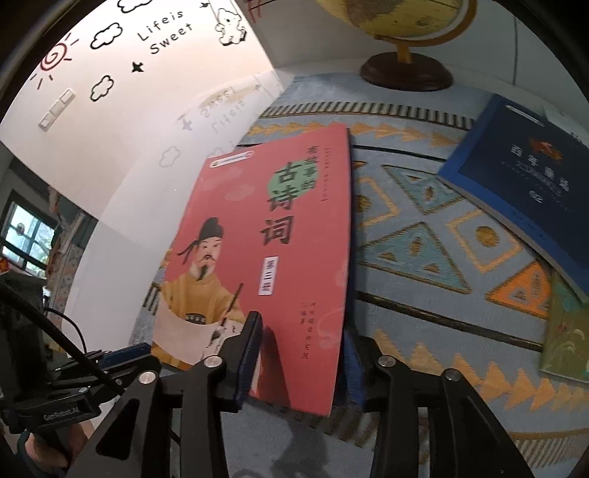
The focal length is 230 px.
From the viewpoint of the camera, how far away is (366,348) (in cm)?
8.6

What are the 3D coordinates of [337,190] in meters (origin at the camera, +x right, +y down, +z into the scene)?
(0.029, -0.050, 0.154)

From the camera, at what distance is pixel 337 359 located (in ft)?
0.357

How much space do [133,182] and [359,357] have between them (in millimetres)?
511

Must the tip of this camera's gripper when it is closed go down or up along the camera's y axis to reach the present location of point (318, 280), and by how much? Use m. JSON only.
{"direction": "up", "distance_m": 0.025}

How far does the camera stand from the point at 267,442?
11.0 centimetres

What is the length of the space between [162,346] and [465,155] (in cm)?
29.9

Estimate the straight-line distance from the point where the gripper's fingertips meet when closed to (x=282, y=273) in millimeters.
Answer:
33

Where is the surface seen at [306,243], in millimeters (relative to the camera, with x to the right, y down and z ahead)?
(6, -11, 146)

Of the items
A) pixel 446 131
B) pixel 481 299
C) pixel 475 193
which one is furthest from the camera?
pixel 446 131

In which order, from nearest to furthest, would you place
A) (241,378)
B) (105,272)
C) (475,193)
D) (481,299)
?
(241,378) < (481,299) < (475,193) < (105,272)

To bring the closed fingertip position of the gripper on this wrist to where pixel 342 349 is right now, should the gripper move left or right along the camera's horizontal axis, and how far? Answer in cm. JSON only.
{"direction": "right", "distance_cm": 2.3}

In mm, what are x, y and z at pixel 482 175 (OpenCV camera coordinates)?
(143, -66, 122)

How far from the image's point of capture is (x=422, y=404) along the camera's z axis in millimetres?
61

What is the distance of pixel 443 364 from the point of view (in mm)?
97

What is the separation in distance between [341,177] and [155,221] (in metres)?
0.233

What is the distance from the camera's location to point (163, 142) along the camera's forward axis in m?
0.393

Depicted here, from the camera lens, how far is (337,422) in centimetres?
10.4

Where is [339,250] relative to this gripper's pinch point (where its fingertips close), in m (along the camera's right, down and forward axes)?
(0.024, -0.043, 0.005)

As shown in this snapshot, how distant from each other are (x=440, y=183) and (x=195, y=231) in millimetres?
209

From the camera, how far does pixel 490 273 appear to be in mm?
104

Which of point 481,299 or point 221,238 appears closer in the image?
point 481,299

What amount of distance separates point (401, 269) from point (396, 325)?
3.4 cm

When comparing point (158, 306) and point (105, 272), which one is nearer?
point (158, 306)

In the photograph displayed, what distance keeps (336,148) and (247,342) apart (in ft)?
0.531

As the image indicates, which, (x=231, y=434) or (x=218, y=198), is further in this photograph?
(x=218, y=198)

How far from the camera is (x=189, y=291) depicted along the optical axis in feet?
0.549
